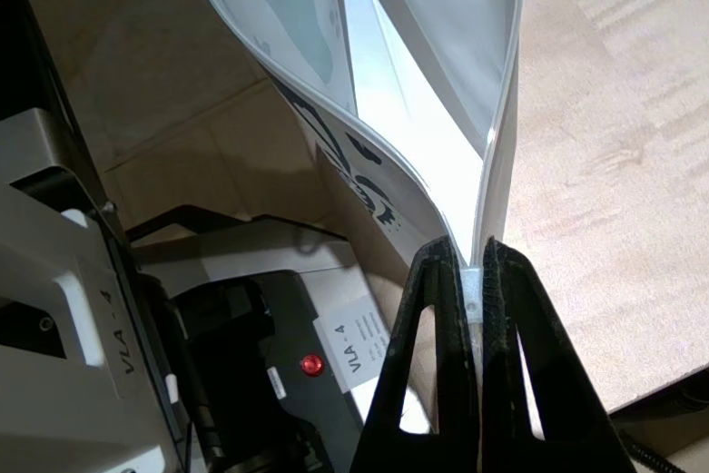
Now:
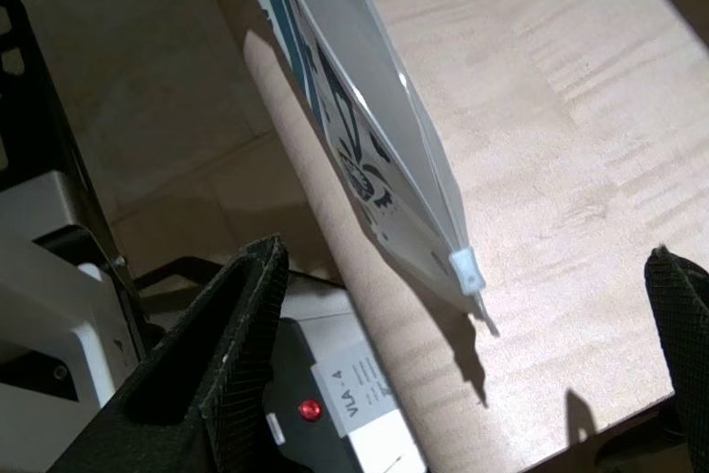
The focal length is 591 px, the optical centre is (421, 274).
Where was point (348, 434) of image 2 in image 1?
[350, 390]
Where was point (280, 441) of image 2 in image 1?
[282, 396]
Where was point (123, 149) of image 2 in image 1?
[120, 92]
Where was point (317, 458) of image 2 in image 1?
[318, 414]
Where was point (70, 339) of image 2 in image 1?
[53, 290]
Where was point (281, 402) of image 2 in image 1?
[282, 356]
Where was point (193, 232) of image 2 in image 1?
[193, 180]
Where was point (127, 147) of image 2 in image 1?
[124, 90]
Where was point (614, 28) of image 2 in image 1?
out of view
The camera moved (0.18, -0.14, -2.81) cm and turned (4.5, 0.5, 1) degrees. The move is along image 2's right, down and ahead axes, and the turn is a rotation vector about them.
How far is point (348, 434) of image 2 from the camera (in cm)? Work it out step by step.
Match in image 1: (350, 390)
Lens distortion: small
Corrected for the turn = (350, 390) rotated by (-4.5, -0.5, -1) degrees = (346, 441)
Shift in y = 441 - 434 = 7 px, too small to triangulate
Depth ≈ 75.6 cm
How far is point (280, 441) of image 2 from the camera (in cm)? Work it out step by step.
Match in image 1: (282, 396)
Lens distortion: small
Corrected for the turn = (282, 396) rotated by (-4.5, -0.5, -1) degrees = (276, 448)
Shift in y = 448 - 441 = 7 px, too small to triangulate
Depth ≈ 76.5 cm
